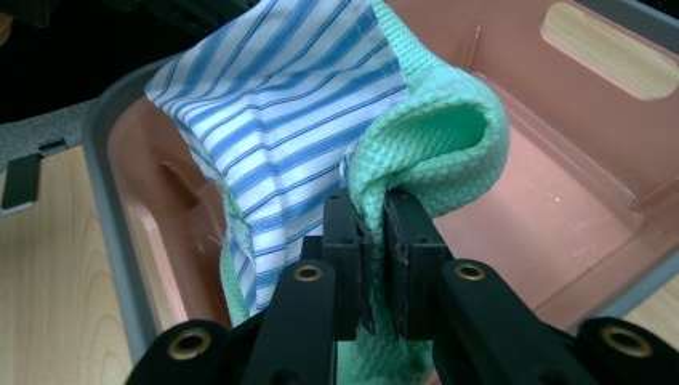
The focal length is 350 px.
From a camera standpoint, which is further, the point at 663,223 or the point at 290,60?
the point at 663,223

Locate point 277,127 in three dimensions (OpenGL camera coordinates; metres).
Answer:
(-0.018, 0.020, -0.106)

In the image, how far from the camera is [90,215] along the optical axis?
0.763 feet

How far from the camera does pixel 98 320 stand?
0.195m

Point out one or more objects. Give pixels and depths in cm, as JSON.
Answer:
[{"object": "bin floor", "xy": [527, 209], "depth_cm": 21.3}]

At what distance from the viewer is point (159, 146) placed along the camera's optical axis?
0.194 meters

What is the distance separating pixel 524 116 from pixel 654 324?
0.145m

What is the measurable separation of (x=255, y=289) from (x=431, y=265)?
0.050 m

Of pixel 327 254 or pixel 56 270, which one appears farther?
pixel 56 270

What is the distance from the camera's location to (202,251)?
0.210 m

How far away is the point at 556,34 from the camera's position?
217 millimetres

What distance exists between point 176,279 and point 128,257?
3.9 cm

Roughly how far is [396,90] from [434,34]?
0.582 ft

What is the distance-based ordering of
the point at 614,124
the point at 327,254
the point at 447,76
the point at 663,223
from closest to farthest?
the point at 327,254, the point at 447,76, the point at 663,223, the point at 614,124

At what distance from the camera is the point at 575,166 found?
22.6 cm

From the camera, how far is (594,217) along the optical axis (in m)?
0.207

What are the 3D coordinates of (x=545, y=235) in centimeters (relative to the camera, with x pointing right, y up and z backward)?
(12.2, -2.4, -20.3)

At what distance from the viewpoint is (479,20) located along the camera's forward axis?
0.807ft
